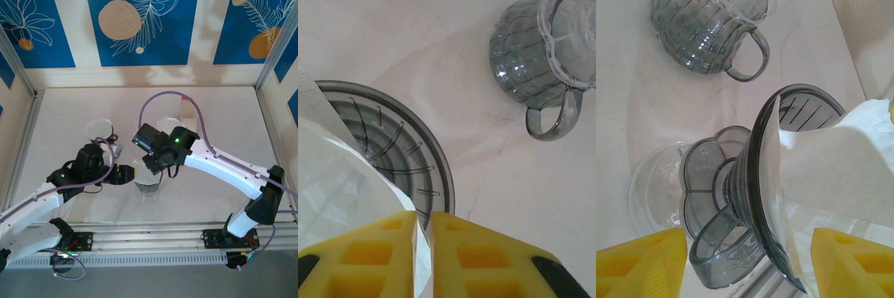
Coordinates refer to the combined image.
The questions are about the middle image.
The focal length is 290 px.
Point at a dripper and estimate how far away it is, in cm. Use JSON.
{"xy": [399, 151], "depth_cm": 14.9}
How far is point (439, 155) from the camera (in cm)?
12.4
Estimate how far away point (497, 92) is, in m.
0.297
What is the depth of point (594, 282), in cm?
32.0
